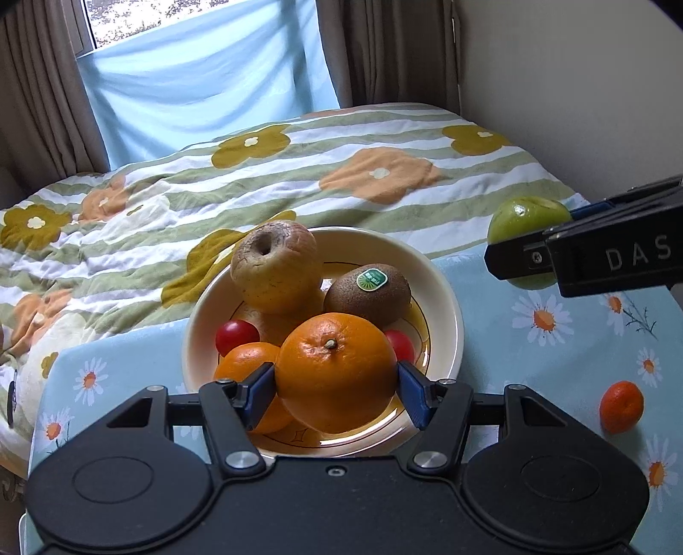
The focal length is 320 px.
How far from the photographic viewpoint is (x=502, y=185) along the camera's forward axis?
0.62 m

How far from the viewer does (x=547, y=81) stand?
636 mm

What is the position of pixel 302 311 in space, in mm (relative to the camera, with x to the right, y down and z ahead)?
(-25, 11, 237)

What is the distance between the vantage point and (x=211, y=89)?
110.7 cm

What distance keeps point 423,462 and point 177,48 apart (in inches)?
61.10

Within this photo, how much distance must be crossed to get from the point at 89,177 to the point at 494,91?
5.573 feet

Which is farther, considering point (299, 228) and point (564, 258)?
point (299, 228)

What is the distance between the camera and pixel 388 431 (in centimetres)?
16.6

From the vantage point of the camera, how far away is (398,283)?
223 millimetres

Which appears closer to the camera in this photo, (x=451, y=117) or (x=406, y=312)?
(x=406, y=312)

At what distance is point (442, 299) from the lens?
0.22m

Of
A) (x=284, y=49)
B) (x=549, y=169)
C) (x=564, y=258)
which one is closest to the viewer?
(x=564, y=258)

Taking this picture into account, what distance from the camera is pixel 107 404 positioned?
22.2cm

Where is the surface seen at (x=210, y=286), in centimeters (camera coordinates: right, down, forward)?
(-10.3, -0.8, 24.7)

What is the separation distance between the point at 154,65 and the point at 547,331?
5.195 ft

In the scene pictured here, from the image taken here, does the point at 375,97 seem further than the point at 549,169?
Yes

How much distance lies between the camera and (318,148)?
0.85m

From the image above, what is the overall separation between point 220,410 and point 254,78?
4.840 feet

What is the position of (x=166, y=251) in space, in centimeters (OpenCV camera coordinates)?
(-39.1, -10.2, 65.6)

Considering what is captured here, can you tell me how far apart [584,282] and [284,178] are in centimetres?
78.2

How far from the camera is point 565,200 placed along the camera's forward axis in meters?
0.55

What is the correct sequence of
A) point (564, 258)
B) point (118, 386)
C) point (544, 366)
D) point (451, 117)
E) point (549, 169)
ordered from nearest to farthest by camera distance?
point (564, 258), point (544, 366), point (118, 386), point (549, 169), point (451, 117)

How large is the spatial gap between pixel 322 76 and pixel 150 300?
1.21 m
